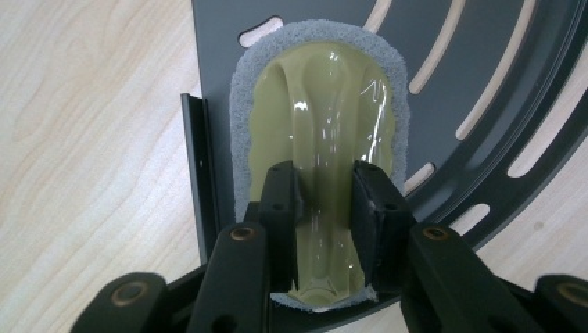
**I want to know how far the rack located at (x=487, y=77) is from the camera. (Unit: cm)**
It's roughly 17.3cm from the lens.

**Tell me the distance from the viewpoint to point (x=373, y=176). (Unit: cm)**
Maybe 9.2cm.

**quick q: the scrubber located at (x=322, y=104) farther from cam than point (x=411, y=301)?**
Yes

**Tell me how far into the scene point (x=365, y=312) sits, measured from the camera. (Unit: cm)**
Looks like 14.9cm.

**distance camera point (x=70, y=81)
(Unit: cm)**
Maybe 15.9cm.

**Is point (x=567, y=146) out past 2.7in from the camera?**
Yes

